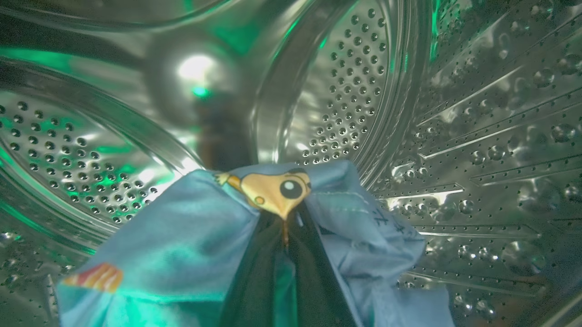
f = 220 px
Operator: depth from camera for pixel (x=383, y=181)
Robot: 30.6 centimeters
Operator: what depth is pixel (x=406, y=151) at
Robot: 27.8 centimeters
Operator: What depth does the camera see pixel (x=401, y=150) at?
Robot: 28.3 centimeters
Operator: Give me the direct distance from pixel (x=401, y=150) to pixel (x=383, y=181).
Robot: 5.0 centimeters
